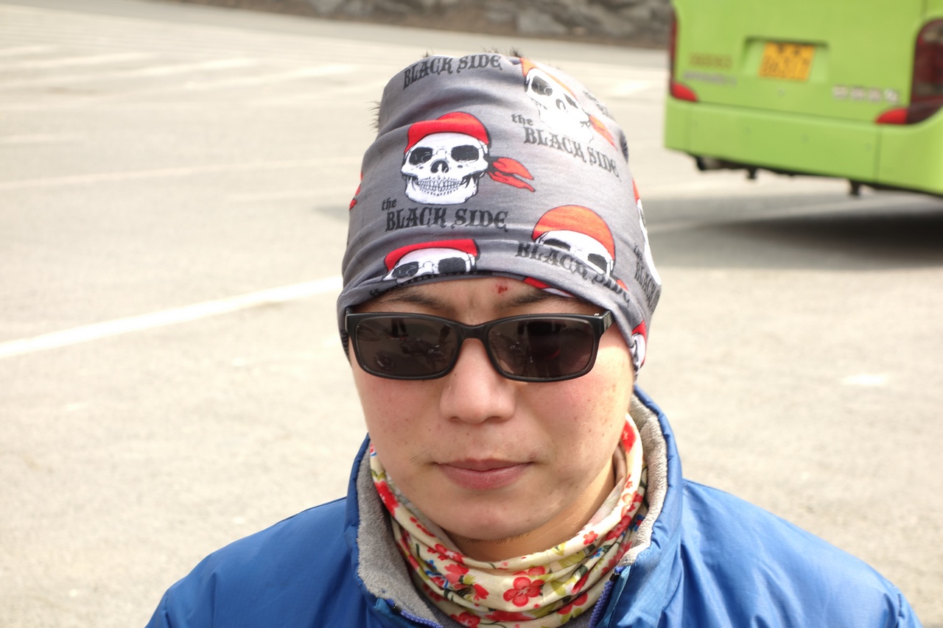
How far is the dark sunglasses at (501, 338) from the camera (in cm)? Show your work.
Edge pixels: (353, 348), (598, 347)
Physical size ≈ 13.9 cm
Size in pixels = sqrt((598 - 353)^2 + (348 - 347)^2) = 245 px
Focal length ≈ 2040 px
Depth = focal length * physical size / size in pixels = 2040 * 13.9 / 245 = 115.7 cm
